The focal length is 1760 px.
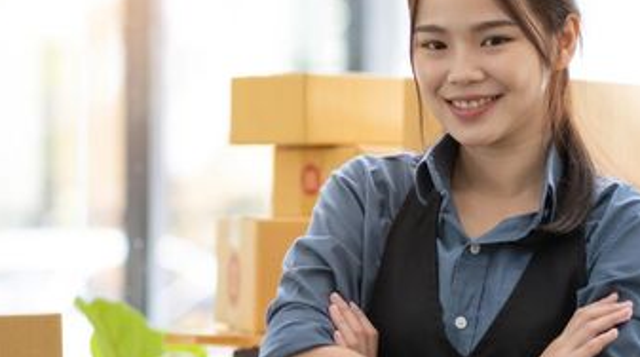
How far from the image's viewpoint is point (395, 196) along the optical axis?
202 centimetres

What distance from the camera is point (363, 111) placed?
332 cm

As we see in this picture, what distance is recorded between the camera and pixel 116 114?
4376mm

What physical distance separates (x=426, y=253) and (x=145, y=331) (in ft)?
5.24

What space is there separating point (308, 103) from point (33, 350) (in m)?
0.78

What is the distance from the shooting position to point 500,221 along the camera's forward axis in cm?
197

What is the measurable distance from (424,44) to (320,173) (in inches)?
52.3

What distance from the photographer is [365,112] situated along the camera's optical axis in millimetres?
3321

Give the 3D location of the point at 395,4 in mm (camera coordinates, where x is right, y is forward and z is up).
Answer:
(193, 4471, 441)

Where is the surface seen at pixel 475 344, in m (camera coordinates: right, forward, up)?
(0.17, 1.92, -0.18)

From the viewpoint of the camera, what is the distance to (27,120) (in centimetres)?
411

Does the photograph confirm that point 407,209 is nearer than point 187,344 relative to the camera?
Yes

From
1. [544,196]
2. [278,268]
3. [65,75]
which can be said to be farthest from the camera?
[65,75]

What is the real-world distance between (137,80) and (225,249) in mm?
1056

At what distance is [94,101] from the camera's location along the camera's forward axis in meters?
4.32

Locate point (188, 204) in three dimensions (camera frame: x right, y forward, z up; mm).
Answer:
(-330, 4467, -65)

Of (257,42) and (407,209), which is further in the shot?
(257,42)

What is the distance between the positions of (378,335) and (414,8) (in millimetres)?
367

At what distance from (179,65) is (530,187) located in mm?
2567

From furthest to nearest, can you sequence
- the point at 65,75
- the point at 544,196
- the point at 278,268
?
the point at 65,75
the point at 278,268
the point at 544,196

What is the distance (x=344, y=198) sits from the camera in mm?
2010

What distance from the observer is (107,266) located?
14.2ft

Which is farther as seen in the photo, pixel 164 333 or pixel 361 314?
pixel 164 333
